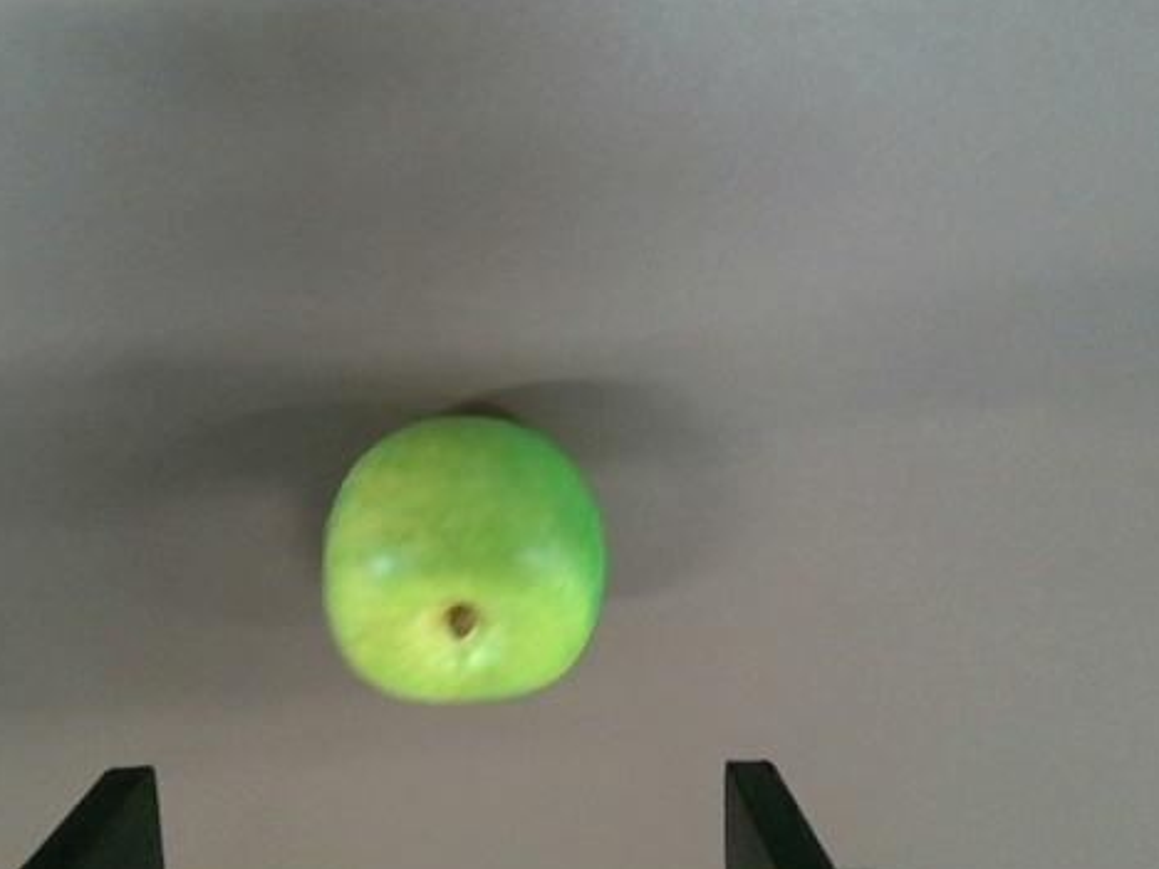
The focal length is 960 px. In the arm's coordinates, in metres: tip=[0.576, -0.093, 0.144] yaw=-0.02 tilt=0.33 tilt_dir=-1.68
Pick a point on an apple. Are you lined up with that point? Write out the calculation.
Apple: at (464, 538)
Where the gripper would land: (469, 527)
Gap right in the picture ≈ -0.001 m
Gap up in the picture ≈ -0.003 m
Picture right, in the arm's axes = (cos(yaw), sin(yaw)) = (cos(-0.02), sin(-0.02)) = (1.000, -0.020)
Picture up, in the arm's axes = (-sin(yaw), cos(yaw)) = (0.020, 1.000)
Move = gap right * picture right + gap up * picture up = -0.001 * (1.000, -0.020) + (-0.003) * (0.020, 1.000) = (-0.001, -0.003) m
Target = tip + move = (0.576, -0.093) + (-0.001, -0.003) = (0.575, -0.096) m
Distance to move = sqrt((-0.001)^2 + (-0.003)^2) = 0.003 m
Lined up (within 0.02 m)? 0.003 < 0.02, so yes
